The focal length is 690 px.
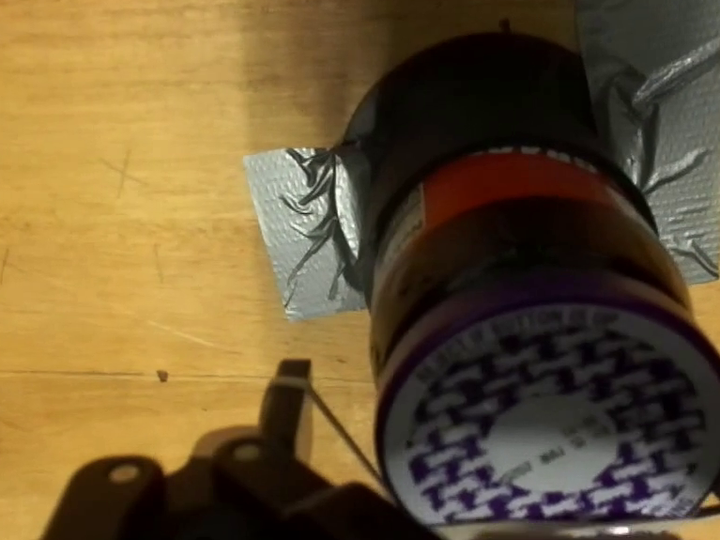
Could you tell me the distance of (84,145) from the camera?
0.248 meters

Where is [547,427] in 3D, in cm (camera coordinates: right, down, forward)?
(3.5, 2.9, 12.7)

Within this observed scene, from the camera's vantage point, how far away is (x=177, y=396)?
303mm

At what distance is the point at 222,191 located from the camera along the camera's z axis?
0.829 ft

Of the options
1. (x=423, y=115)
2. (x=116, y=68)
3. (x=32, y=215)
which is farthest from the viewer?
(x=32, y=215)

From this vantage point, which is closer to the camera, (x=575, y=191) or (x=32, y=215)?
(x=575, y=191)

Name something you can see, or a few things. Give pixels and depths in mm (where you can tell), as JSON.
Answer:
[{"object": "cup", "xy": [542, 284], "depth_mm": 120}, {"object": "rubber band", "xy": [294, 382]}]

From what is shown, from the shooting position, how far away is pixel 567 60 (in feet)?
0.715

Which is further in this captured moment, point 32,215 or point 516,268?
point 32,215

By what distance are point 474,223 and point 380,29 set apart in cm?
10.4

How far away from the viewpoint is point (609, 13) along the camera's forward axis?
0.213 m

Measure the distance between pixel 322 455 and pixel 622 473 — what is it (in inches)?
7.82

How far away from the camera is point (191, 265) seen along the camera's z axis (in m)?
0.269

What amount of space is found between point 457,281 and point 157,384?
0.674ft

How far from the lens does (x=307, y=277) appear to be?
0.872 ft

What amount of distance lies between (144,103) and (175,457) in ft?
0.547

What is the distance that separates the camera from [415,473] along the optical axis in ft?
0.436

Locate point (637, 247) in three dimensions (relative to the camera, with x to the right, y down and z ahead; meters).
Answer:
(0.056, -0.004, 0.138)
